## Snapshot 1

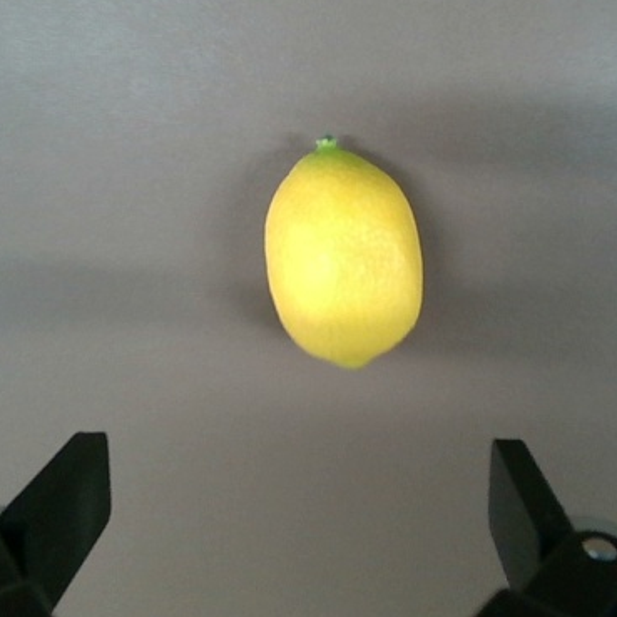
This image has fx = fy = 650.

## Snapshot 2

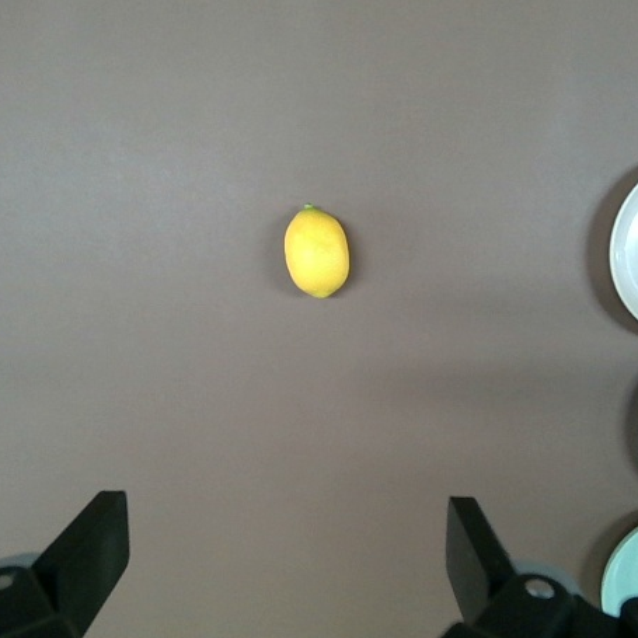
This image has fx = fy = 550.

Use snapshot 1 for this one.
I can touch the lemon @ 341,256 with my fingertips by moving 0.010 m right, 0.043 m up and 0.082 m forward.
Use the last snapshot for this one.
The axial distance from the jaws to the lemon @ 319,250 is 0.368 m.
